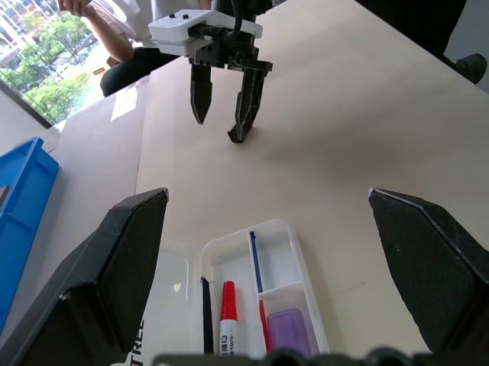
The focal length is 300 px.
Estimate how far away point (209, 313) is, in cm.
24.2
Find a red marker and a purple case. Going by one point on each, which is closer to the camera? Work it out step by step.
Red marker: pixel (227, 318), depth ≈ 22.9 cm
Purple case: pixel (288, 334), depth ≈ 20.2 cm
Compare the depths: 20.2 < 22.9
Closer: purple case
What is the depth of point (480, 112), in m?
0.258
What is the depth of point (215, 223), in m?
0.308
